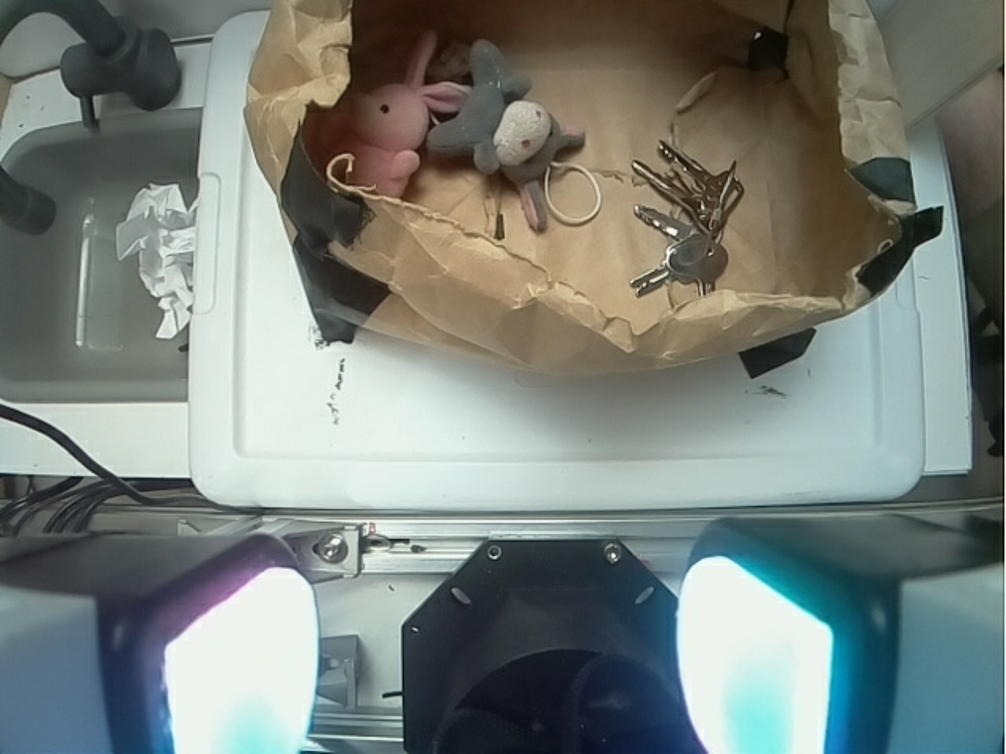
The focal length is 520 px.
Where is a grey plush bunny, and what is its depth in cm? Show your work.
Location: (466, 134)
Edges: (462, 155), (501, 54)
Apparent size = sqrt((501 - 462)**2 + (155 - 54)**2) = 108 px
Actual size ~ 5.3 cm
Depth = focal length * actual size / apparent size = 520 * 5.3 / 108 = 25.5 cm
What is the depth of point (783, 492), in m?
0.273
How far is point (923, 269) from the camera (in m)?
0.278
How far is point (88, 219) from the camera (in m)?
0.312
